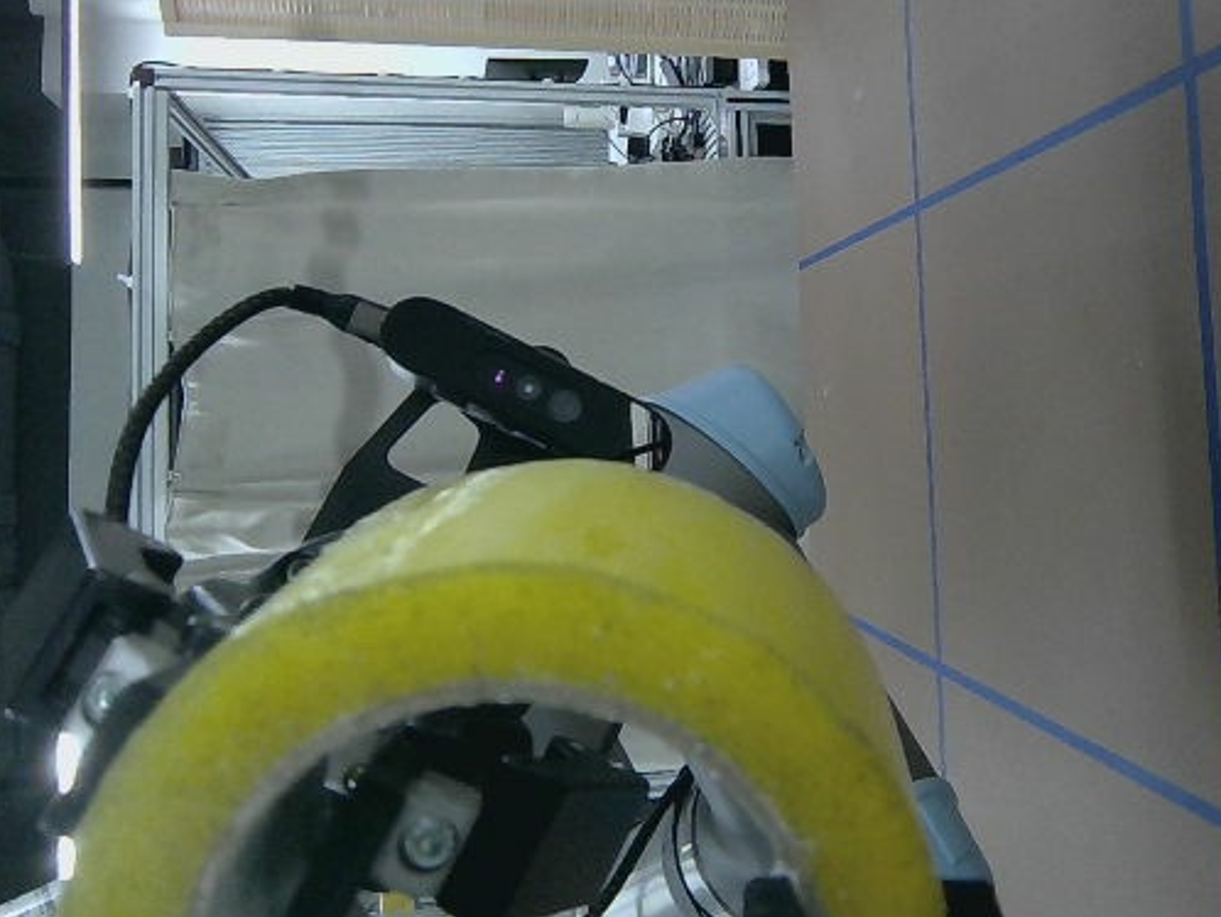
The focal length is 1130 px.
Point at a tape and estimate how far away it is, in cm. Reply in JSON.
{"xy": [592, 587], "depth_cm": 10.8}
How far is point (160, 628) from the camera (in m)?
0.20
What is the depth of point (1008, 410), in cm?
83.5
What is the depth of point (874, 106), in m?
1.11
